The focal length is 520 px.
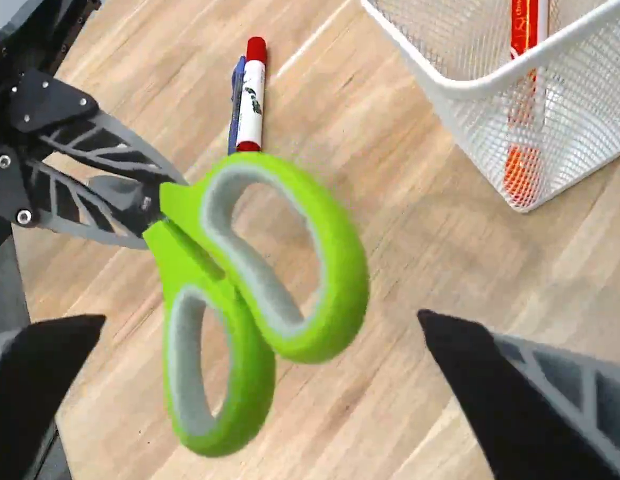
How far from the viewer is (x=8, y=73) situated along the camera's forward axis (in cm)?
18.9

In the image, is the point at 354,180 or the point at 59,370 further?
the point at 354,180

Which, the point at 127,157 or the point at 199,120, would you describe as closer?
the point at 127,157

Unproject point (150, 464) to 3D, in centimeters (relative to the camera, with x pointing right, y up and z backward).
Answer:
(-8.8, -12.8, -28.5)

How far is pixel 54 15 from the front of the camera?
19.8 cm

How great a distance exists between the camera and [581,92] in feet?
0.64

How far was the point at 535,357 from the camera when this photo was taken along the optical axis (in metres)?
0.09

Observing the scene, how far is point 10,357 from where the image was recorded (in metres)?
0.08

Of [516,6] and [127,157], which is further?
[516,6]

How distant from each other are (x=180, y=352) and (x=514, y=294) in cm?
16.4

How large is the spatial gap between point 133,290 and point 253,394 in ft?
0.88

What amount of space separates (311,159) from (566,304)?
0.600 ft

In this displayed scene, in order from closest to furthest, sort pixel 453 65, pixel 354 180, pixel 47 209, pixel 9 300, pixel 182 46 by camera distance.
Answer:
pixel 47 209 < pixel 453 65 < pixel 354 180 < pixel 182 46 < pixel 9 300

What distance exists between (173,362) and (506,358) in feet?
0.30

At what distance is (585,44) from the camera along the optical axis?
0.563 feet

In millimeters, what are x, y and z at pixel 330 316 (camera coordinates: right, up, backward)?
(4, -15, -103)

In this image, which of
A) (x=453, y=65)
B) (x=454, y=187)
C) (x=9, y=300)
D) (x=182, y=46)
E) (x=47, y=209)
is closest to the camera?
(x=47, y=209)

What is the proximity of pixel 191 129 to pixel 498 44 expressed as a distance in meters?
0.26

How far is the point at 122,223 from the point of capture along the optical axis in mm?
198

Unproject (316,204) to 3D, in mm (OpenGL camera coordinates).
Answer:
(2, 8, -117)

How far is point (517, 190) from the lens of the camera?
24.2 cm

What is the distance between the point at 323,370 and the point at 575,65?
0.18 metres

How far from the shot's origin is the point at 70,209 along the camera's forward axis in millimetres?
195
